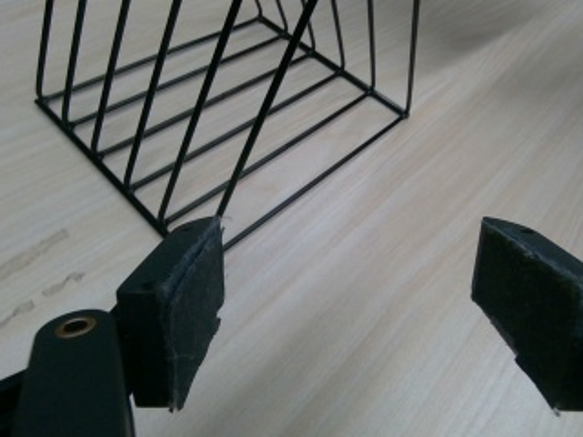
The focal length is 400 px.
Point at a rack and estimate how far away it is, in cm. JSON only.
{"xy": [177, 166], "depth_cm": 19.4}
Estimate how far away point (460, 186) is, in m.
0.267
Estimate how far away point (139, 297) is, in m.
0.066
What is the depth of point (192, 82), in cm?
28.5
